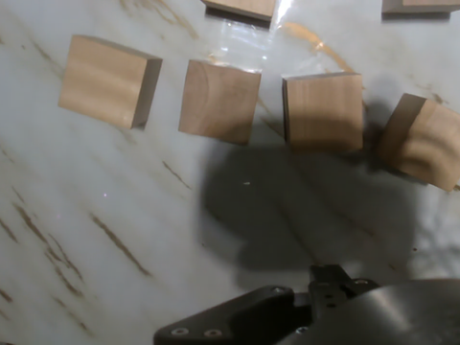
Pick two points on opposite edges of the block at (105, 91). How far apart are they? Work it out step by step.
True size ≈ 6.1 cm
Endpoints: (98, 119), (119, 45)
Size in pixels = √((119 - 98)² + (119 - 45)²) = 77 px
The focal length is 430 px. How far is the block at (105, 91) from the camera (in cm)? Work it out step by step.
Distance from the camera = focal length × true size / size in pixels = 430 × 6.1 / 77 = 34.1 cm
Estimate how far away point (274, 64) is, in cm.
39.5
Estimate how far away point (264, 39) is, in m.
0.390
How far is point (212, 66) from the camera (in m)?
0.338
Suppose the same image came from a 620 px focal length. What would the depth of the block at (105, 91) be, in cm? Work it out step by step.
Distance from the camera = focal length × true size / size in pixels = 620 × 6.1 / 77 = 49.1 cm
